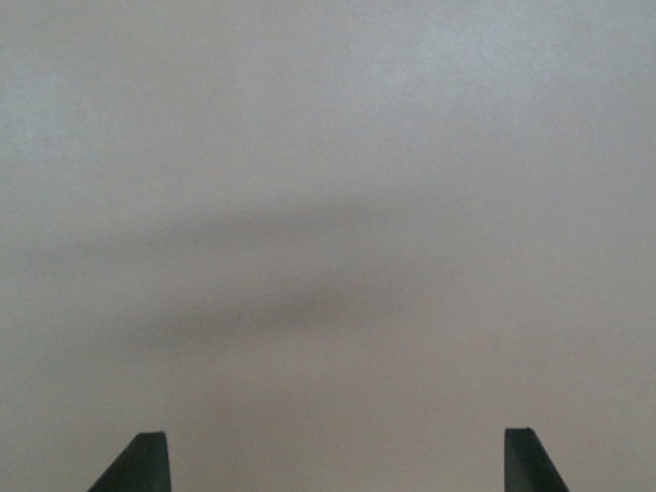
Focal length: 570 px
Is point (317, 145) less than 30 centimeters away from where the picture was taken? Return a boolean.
false

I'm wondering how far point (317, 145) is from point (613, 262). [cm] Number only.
35.2

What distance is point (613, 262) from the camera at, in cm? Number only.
60.9

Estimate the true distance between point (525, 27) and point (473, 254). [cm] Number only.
24.5

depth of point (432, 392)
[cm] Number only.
66.6

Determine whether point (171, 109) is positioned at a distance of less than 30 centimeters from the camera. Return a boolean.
false

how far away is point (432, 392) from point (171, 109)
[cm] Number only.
43.3

